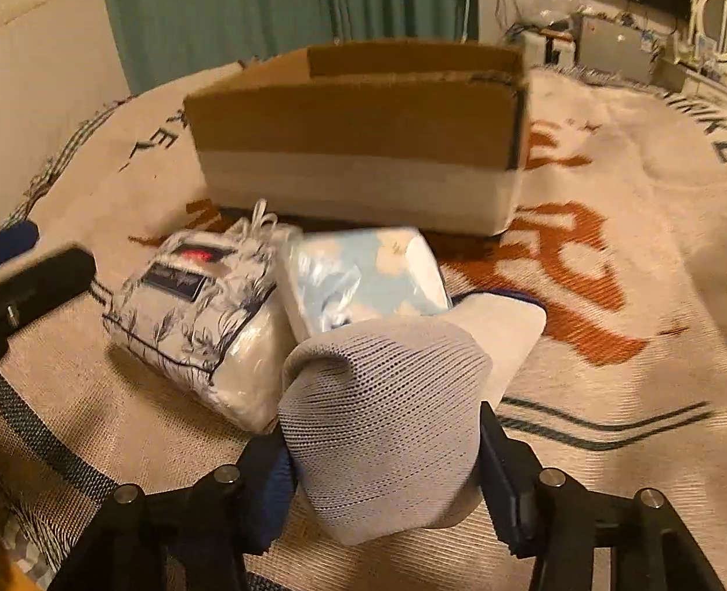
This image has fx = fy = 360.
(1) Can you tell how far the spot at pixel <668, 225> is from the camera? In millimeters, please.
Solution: 198 mm.
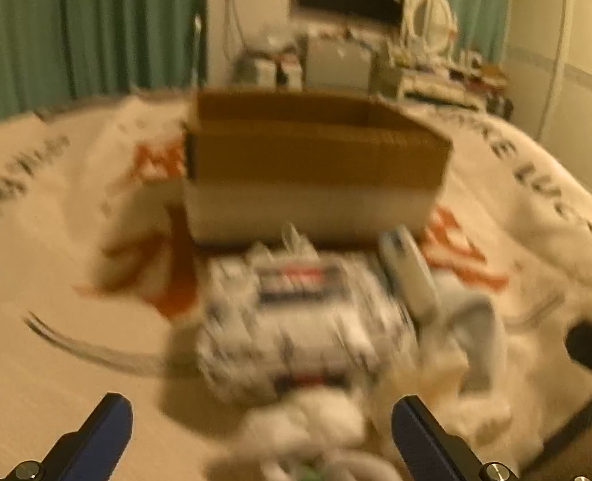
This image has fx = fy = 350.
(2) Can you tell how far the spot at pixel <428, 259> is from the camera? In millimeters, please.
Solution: 304 mm.
